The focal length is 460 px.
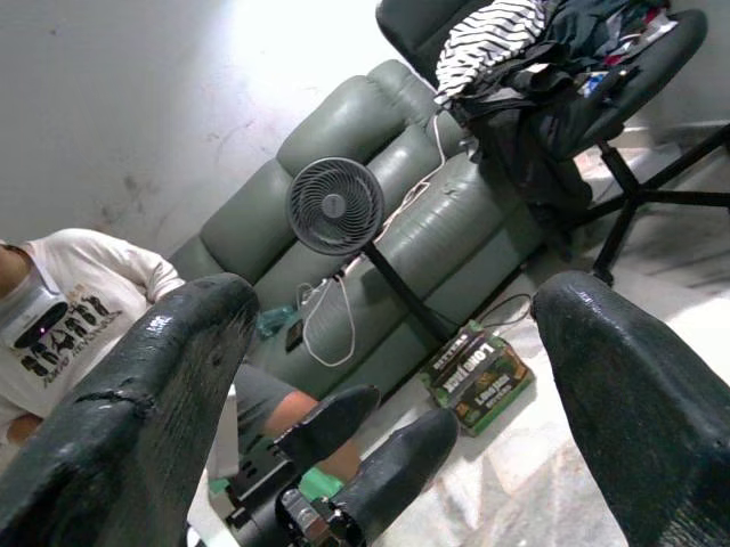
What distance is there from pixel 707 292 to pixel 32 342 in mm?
1472

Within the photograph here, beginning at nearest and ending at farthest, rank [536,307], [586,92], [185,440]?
[185,440] < [536,307] < [586,92]

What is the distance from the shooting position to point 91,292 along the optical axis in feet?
3.28

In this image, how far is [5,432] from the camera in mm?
953

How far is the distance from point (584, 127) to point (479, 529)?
0.93m

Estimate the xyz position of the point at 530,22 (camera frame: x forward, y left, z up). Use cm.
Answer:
(114.5, -41.8, 62.3)

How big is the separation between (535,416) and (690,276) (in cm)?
50.6

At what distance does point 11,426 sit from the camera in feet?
3.13

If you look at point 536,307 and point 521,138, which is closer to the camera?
point 536,307

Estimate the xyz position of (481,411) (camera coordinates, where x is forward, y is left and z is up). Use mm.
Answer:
(1202, -308, -372)

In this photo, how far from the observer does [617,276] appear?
1.28 meters

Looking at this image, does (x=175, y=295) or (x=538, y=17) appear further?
(x=538, y=17)

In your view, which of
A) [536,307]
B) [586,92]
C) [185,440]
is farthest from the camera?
[586,92]

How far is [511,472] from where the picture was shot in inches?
42.21

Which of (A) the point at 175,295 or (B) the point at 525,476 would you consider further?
(B) the point at 525,476

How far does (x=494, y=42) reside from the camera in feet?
3.79

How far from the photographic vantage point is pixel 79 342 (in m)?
0.97

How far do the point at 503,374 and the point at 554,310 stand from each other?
117.3 centimetres

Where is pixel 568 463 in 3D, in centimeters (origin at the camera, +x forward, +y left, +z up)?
(99.0, -44.2, -41.8)

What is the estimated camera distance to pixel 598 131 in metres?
1.02

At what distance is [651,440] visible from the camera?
6.5 centimetres

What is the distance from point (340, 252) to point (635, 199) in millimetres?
858

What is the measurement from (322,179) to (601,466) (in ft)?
3.83
